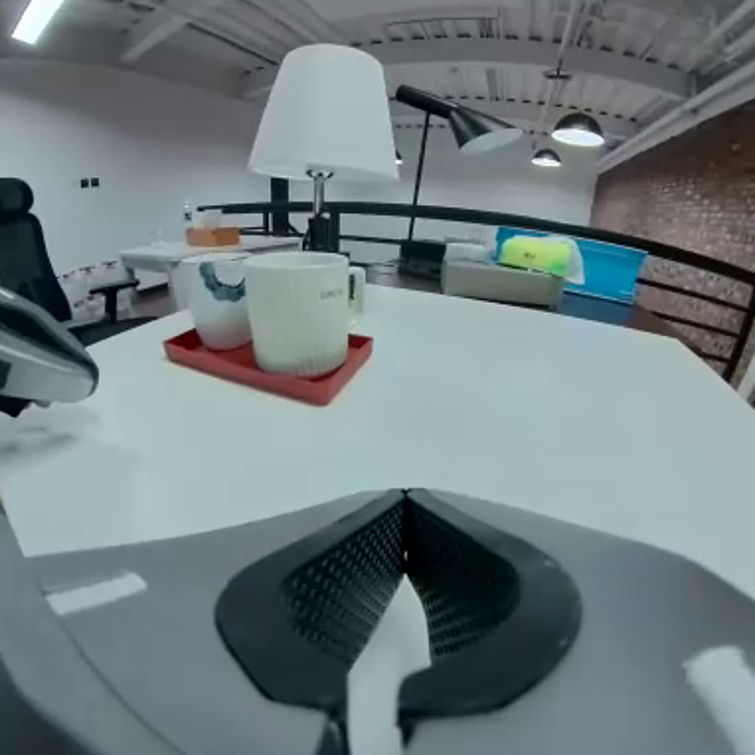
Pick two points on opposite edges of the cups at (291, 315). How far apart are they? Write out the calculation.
Physical size ≈ 8.6 cm
Opposite edges: (248, 315), (352, 315)
Apparent size = 352 - 248 = 104 px
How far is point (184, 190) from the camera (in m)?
3.12
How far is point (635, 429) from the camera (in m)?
0.21
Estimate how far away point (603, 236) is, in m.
1.34
